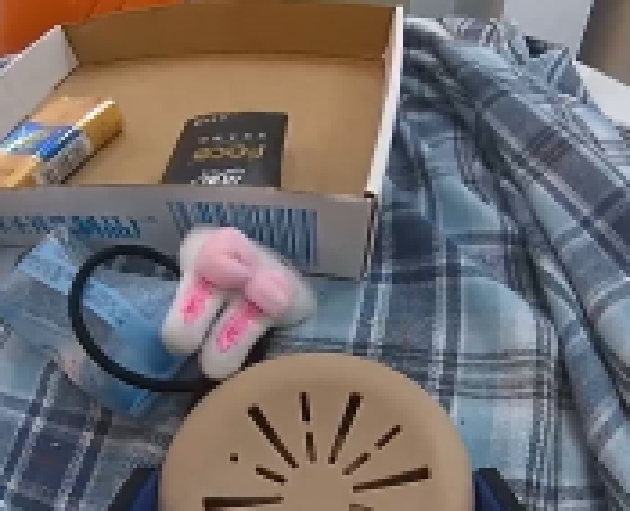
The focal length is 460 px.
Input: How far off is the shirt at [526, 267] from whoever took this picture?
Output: roughly 6.5 inches
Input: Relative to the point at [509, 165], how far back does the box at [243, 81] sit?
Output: roughly 2.7 inches
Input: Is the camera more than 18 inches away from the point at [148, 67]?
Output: no
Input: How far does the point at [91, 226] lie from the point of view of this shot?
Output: roughly 6.2 inches
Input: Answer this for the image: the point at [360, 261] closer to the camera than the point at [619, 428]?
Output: no
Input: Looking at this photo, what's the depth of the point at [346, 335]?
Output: roughly 5.7 inches
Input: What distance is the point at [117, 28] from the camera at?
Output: roughly 10.9 inches
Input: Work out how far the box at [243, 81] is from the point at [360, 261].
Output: roughly 6.3 inches
